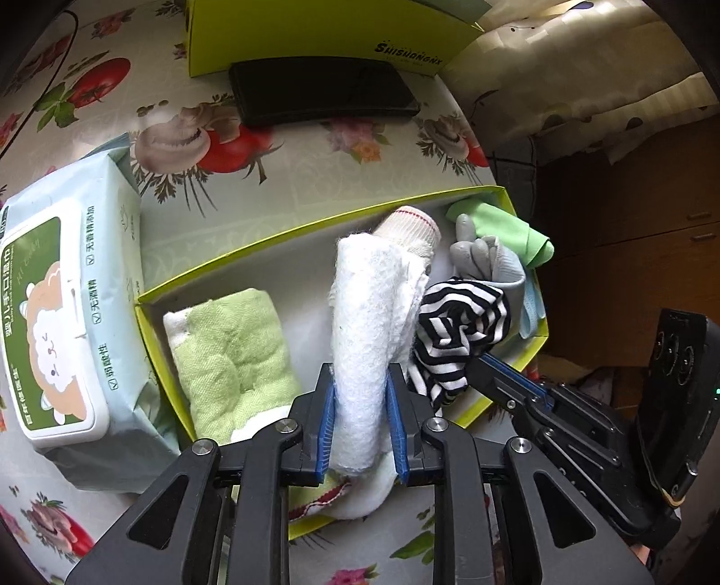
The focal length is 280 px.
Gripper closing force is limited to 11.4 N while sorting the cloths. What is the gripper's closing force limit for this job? 11.4 N
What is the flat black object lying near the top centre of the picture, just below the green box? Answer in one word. Phone
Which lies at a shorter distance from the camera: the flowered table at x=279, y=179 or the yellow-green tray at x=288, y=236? Going with the yellow-green tray.
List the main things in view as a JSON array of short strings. ["pack of wipes", "black phone", "open box", "green cloth", "rolled white cloth", "black and white striped cloth", "grey glove", "floral tablecloth", "gripper"]
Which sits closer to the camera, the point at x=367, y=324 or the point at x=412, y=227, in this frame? Closer: the point at x=367, y=324
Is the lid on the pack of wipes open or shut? The lid on the pack of wipes is shut.
